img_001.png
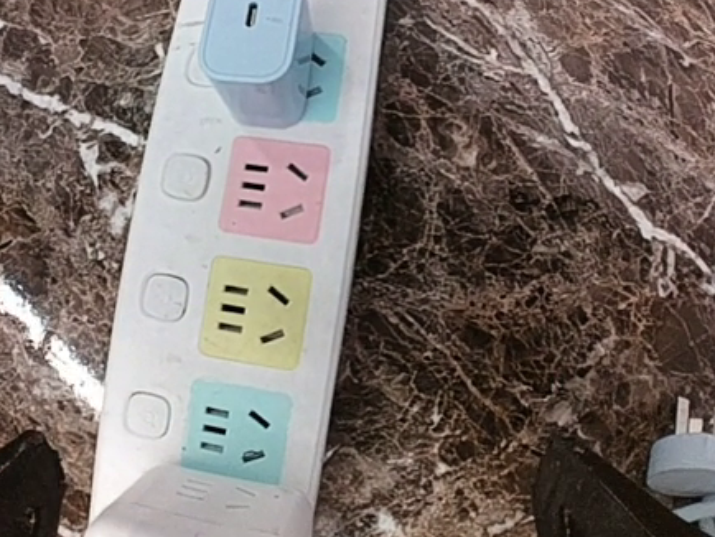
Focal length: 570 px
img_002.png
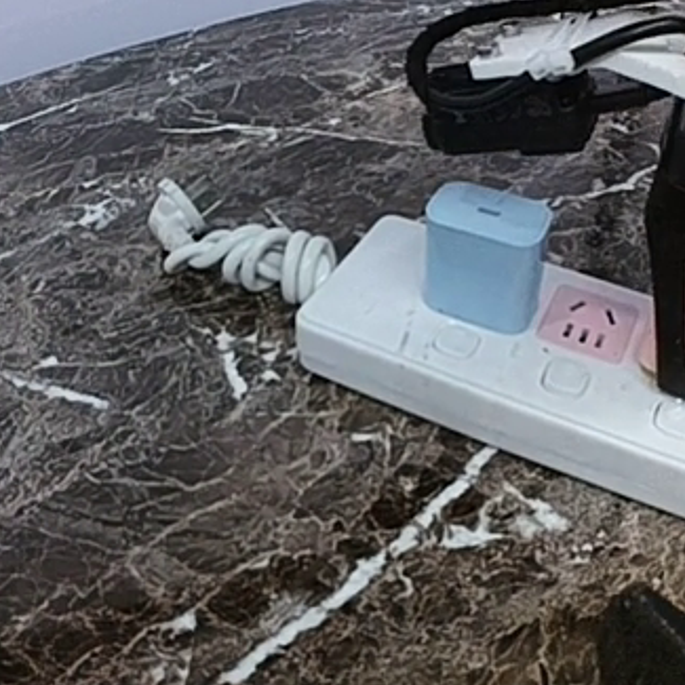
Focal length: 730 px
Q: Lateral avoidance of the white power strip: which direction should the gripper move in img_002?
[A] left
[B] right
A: A
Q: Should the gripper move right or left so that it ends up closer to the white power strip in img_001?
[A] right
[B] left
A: B
